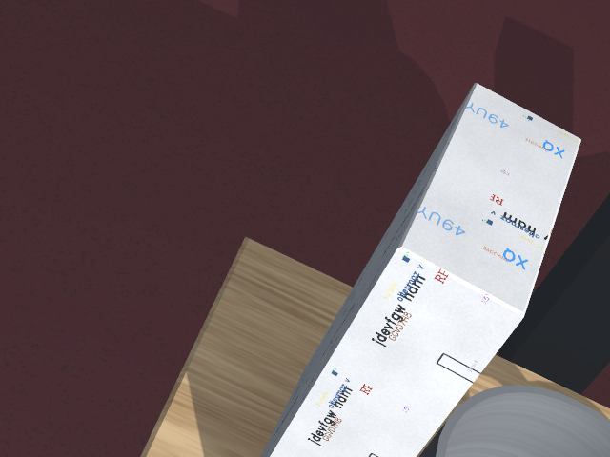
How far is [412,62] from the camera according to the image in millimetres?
2300

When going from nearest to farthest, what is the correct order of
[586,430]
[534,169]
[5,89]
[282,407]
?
[534,169]
[586,430]
[282,407]
[5,89]

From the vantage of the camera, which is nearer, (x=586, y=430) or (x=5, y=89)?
(x=586, y=430)

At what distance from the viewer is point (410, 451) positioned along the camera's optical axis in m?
0.39

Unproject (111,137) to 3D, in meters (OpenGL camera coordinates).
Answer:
(-0.297, 0.140, -1.903)

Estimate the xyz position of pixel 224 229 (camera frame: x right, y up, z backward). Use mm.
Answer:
(-121, -2, -1856)

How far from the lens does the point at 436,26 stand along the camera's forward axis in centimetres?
240.5

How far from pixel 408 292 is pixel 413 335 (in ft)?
0.05

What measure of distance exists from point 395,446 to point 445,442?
17 millimetres

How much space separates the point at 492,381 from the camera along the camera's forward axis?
547 mm

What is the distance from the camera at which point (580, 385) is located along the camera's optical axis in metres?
1.79

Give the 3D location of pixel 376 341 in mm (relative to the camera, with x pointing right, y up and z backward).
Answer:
(21, -33, -360)

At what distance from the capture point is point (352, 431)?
38.9cm

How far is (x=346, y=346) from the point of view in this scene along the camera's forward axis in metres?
0.37

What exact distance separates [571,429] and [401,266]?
0.12 m

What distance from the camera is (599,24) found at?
2.62m

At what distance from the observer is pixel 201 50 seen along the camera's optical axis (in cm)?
211.3

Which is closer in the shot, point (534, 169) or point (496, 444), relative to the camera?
point (534, 169)

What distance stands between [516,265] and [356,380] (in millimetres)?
62

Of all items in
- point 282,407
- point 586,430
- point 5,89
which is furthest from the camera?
point 5,89

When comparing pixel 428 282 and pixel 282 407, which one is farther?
pixel 282 407

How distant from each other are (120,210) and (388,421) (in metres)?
1.46

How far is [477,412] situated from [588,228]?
1.34 m
